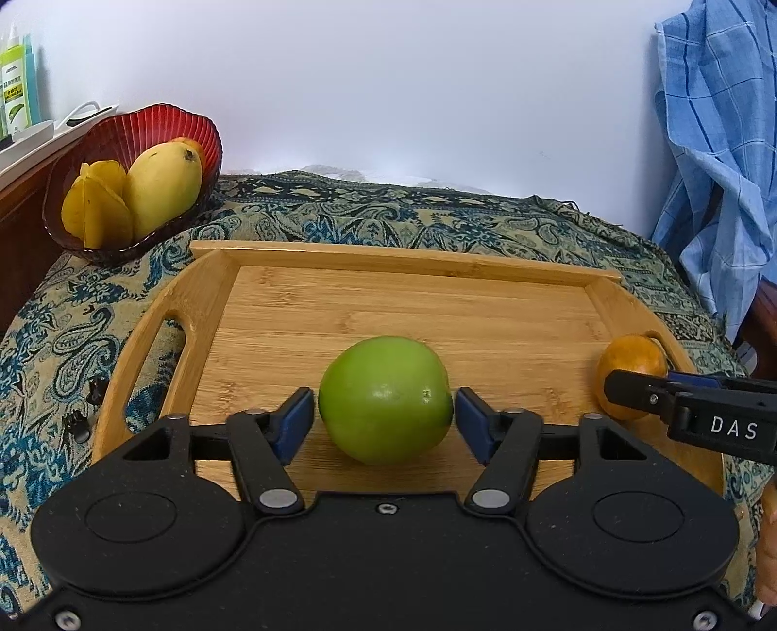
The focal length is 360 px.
Tell me if the green apple is wider than 0.03 m. Answer yes or no. yes
Estimate the distance from the camera to the green apple. (Unit: metres) A rough figure will do. The distance from the camera to the green apple comes out to 0.13 m.
The patterned cloth seen at (85, 334) and the red basket: which one is nearer to the camera? Comparing how far the patterned cloth seen at (85, 334) and the red basket are from the camera, the nearer is the patterned cloth.
